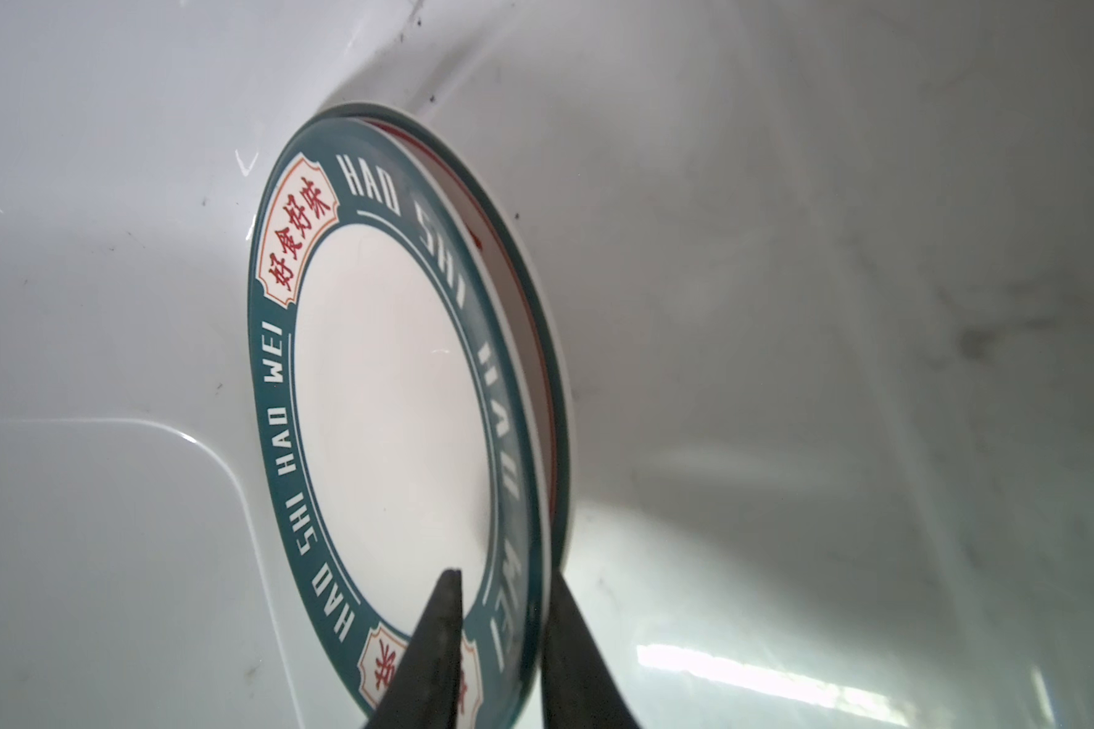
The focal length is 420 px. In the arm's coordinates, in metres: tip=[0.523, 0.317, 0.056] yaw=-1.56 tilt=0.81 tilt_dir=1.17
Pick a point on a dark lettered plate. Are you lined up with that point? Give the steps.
Dark lettered plate: pixel (389, 406)
Where the gripper would land, going straight down: (495, 590)
Error right in the image ≈ -0.061 m
Error up in the image ≈ 0.025 m
Image right, in the arm's axes = (cos(yaw), sin(yaw)) = (cos(-1.56), sin(-1.56)) = (0.011, -1.000)
Image up, in the arm's axes = (-sin(yaw), cos(yaw)) = (1.000, 0.011)
Move = error right × image right + error up × image up = -0.061 × (0.011, -1.000) + 0.025 × (1.000, 0.011) = (0.024, 0.061) m
Target = tip + move = (0.523, 0.317) + (0.024, 0.061) = (0.547, 0.378) m
Distance to move = √(0.024² + 0.061²) = 0.066 m
Lined up (within 0.02 m)? 0.066 ≥ 0.02, so no
